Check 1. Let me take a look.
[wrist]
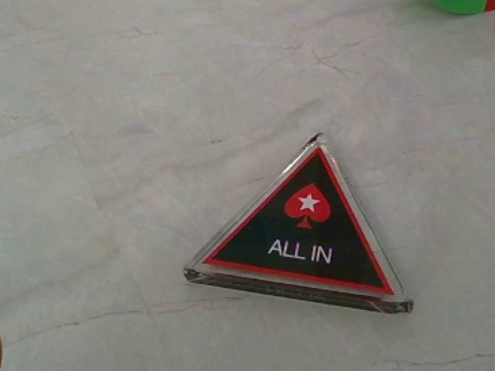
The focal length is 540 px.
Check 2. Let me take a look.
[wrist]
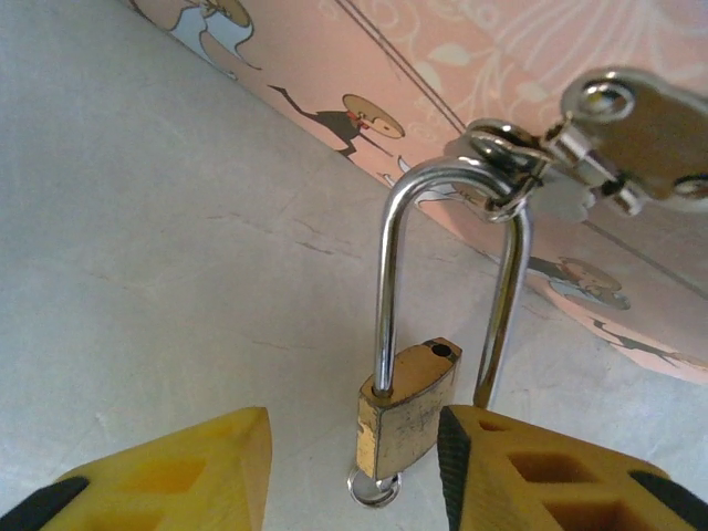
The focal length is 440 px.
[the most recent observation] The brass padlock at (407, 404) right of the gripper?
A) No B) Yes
B)
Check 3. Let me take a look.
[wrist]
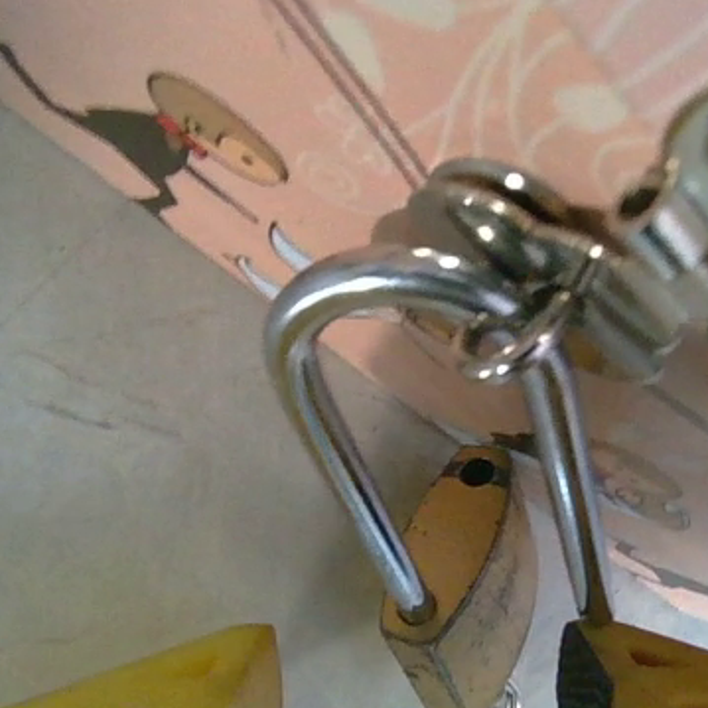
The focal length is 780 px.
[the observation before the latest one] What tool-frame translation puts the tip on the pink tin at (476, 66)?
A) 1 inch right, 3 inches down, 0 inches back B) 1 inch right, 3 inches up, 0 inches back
B)
